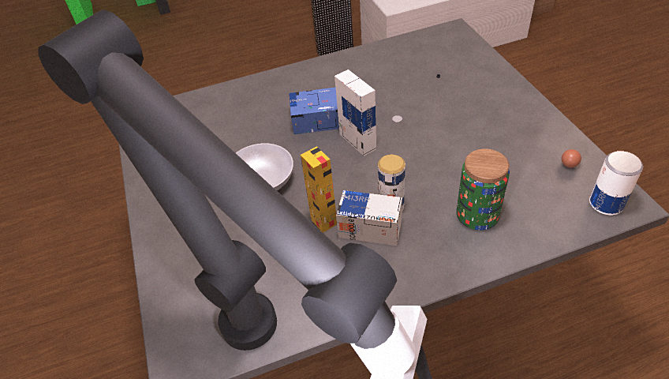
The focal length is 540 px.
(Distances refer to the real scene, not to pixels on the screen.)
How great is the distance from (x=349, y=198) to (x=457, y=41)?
0.72 metres

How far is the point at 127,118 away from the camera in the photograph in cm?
61.9

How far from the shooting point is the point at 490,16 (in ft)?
8.37

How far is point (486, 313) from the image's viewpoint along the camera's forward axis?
171.2cm

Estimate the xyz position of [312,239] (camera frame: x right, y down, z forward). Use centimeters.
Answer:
(-2.4, 5.6, 60.4)

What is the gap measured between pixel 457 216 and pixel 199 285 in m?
0.54

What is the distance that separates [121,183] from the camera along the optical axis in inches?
87.98

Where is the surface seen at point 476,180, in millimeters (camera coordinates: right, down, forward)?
(260, -17, 998)

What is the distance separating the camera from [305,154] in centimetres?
100.5

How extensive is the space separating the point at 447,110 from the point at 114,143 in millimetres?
1643

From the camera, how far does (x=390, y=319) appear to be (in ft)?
2.11

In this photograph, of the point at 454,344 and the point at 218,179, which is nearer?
the point at 218,179

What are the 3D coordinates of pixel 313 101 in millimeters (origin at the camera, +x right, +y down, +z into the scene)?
(-51, -213, 1318)

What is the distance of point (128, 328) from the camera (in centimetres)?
177.2

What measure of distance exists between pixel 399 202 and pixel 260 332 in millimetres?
360

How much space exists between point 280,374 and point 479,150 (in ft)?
3.18

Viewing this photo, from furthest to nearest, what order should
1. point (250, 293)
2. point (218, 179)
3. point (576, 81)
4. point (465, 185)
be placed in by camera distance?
point (576, 81) → point (465, 185) → point (250, 293) → point (218, 179)

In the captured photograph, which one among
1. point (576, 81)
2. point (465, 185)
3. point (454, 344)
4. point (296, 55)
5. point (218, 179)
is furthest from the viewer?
point (296, 55)

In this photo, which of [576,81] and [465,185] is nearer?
[465,185]

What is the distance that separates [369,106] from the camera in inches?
46.07

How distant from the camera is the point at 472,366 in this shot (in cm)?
159.9

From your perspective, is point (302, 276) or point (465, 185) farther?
point (465, 185)

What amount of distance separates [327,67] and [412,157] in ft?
1.40
